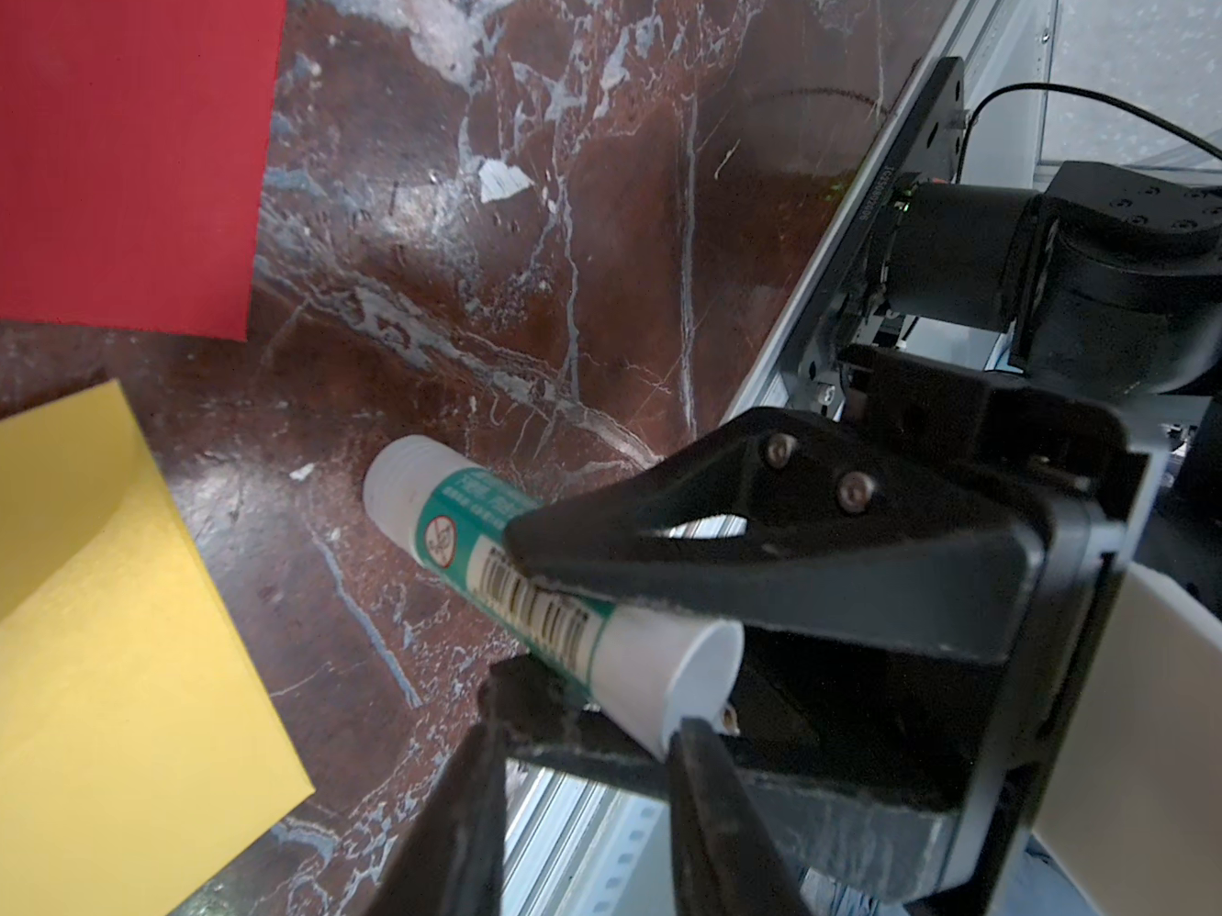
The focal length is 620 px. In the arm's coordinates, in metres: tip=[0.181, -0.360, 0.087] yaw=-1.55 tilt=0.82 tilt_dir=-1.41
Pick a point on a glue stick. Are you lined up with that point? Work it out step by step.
Glue stick: pixel (451, 523)
Where the gripper would land, going straight down: (576, 741)
Offset right in the picture ≈ 0.008 m (measured parallel to the ground, though from here the point appears left of the landing spot)
Offset up in the picture ≈ 0.016 m
Picture right, in the arm's axes = (cos(yaw), sin(yaw)) = (cos(-1.55), sin(-1.55)) = (0.021, -1.000)
Picture up, in the arm's axes = (-sin(yaw), cos(yaw)) = (1.000, 0.021)
Move = offset right × picture right + offset up × picture up = 0.008 × (0.021, -1.000) + 0.016 × (1.000, 0.021) = (0.016, -0.008) m
New position = tip + move = (0.181, -0.360) + (0.016, -0.008) = (0.197, -0.368) m
Distance to move = √(0.016² + (-0.008)²) = 0.018 m
Lined up (within 0.02 m)? 0.018 < 0.02, so yes
